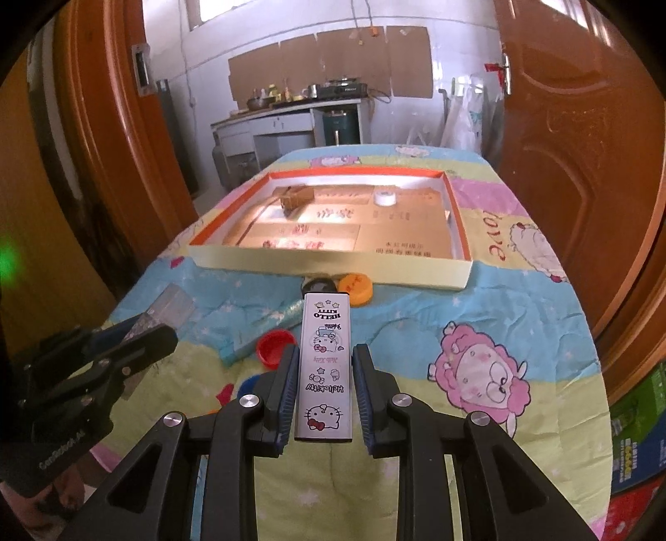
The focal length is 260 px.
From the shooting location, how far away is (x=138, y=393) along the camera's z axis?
0.157m

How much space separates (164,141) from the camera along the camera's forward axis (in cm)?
30.4

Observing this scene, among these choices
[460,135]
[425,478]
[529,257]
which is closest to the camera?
[425,478]

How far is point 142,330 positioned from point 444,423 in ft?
0.522

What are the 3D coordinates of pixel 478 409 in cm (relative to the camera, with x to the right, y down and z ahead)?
(9.5, 8.8, 12.9)

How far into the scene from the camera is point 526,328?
0.166 m

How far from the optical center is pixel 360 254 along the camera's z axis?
0.698ft

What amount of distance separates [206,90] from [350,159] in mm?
2528

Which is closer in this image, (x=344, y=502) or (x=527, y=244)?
(x=344, y=502)

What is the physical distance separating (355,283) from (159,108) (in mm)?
401

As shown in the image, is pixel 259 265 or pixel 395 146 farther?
pixel 395 146

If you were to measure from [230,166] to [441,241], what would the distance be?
217.9cm

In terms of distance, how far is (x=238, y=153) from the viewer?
6.080ft

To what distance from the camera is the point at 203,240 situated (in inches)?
11.55

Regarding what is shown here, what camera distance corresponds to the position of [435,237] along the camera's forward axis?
26.8 centimetres

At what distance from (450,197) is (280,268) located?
230 mm

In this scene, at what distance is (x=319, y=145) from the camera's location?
1.718m

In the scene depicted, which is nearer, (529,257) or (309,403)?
(309,403)

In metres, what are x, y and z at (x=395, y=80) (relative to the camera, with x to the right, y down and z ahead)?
(0.497, -1.521, 1.597)

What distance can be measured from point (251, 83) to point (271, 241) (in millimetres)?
2405

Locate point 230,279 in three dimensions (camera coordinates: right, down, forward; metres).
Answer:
(-0.109, 0.009, 0.259)

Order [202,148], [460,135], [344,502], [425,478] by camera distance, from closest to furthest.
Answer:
[425,478] → [344,502] → [460,135] → [202,148]

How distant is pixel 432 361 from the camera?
0.162 metres
